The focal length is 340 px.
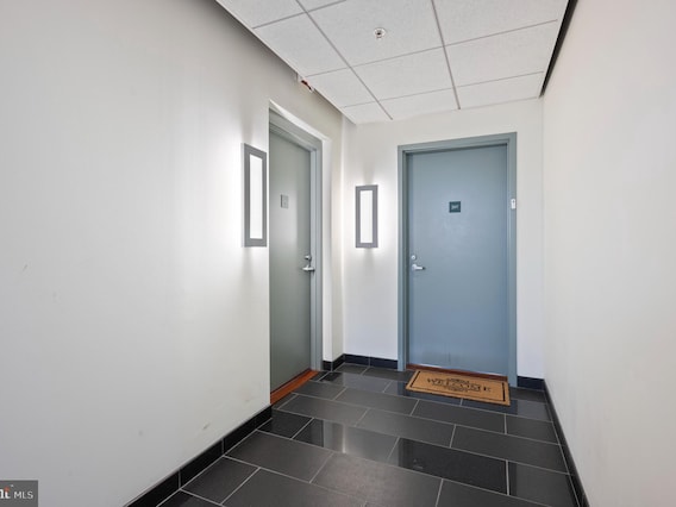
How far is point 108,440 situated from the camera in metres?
1.51

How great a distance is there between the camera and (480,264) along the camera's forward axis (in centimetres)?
338

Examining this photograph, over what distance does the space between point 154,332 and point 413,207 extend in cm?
273

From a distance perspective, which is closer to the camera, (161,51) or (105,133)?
(105,133)

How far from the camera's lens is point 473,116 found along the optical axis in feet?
10.8

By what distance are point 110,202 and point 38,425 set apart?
0.91 m

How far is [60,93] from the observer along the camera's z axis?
1345 millimetres

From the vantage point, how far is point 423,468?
199 centimetres

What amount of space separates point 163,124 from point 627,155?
79.0 inches

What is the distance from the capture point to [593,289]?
1.53m

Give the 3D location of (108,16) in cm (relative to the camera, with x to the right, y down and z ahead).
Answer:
(-101, -105, 152)

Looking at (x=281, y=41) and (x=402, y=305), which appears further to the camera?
(x=402, y=305)

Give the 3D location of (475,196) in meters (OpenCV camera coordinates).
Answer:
(1.36, -0.56, 3.40)

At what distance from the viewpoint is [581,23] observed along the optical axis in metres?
1.72

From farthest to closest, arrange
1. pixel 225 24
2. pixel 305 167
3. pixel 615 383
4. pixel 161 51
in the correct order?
pixel 305 167 → pixel 225 24 → pixel 161 51 → pixel 615 383

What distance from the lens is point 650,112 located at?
1.00 m

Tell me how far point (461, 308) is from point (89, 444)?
3054mm

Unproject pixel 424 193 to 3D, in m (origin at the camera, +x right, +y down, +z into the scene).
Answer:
(0.90, -0.63, 3.60)

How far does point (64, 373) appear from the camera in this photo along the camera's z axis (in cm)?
136

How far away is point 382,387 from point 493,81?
2.74 meters

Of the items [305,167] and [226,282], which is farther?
[305,167]

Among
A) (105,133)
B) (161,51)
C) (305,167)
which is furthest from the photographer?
(305,167)

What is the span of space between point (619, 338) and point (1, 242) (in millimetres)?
2193
